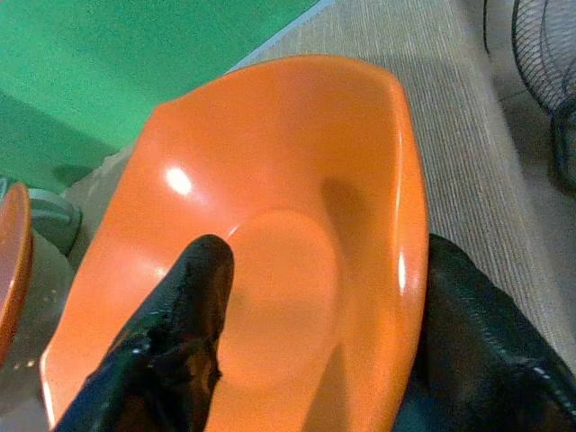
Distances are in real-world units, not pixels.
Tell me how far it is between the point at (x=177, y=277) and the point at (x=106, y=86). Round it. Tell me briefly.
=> 12 inches or so.
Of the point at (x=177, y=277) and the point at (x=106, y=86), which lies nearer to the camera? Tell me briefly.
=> The point at (x=177, y=277).
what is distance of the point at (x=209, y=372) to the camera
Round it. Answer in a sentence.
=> It's about 3 inches away.
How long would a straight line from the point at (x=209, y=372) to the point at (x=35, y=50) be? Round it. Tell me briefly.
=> approx 12 inches
